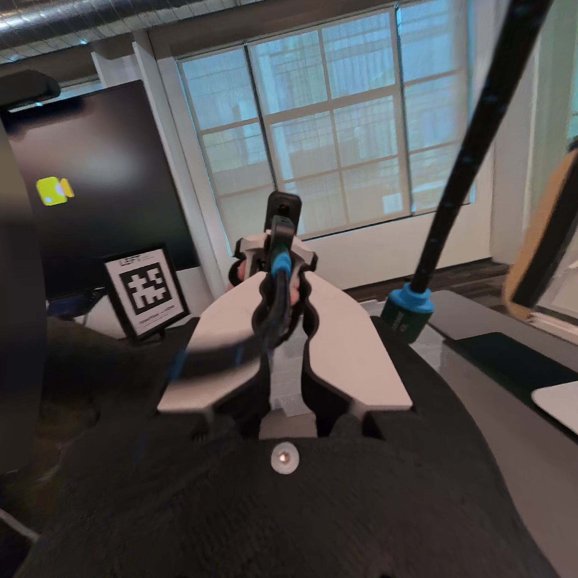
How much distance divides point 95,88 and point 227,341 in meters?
3.58

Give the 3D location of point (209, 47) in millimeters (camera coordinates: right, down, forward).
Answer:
(-795, -2404, 2413)

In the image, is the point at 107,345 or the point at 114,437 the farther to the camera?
the point at 107,345

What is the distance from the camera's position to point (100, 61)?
2.06m

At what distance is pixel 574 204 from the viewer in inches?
11.76

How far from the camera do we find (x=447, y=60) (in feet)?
8.34

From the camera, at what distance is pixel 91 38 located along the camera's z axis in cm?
186.0

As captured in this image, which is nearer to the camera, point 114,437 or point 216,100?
point 114,437

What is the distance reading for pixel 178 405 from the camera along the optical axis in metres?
0.06

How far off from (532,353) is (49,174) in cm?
206.6

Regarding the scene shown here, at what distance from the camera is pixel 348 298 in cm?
10.5

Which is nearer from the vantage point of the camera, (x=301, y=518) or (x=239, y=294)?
(x=301, y=518)

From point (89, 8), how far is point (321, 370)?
2936 millimetres

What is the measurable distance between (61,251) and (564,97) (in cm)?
428.7

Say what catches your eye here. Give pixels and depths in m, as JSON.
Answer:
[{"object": "dark monitor", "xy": [94, 175], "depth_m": 1.315}, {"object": "switch", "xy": [283, 230], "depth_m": 0.154}]

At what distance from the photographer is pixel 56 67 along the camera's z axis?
218.3 cm

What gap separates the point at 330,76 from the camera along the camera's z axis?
8.365 ft

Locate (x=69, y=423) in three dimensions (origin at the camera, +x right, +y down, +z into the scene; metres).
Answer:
(-0.335, 0.205, 0.369)
